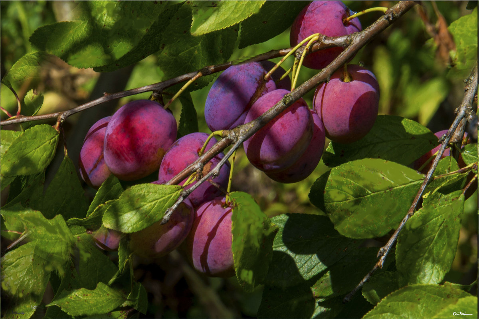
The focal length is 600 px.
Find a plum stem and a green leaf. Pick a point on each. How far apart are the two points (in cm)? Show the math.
Plum stem: pixel (230, 177), depth ≈ 29.9 cm
Green leaf: pixel (385, 143), depth ≈ 35.0 cm
Offset across the image ≈ 9.1 cm
Depth offset = 35.0 - 29.9 = 5.1 cm
Distance = √(offset across the image² + depth offset²) = √(9.1² + 5.1²) = 10.4 cm
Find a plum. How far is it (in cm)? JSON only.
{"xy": [278, 134], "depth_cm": 29.4}
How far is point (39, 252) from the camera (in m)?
0.303
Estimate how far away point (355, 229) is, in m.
0.304
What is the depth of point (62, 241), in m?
0.302
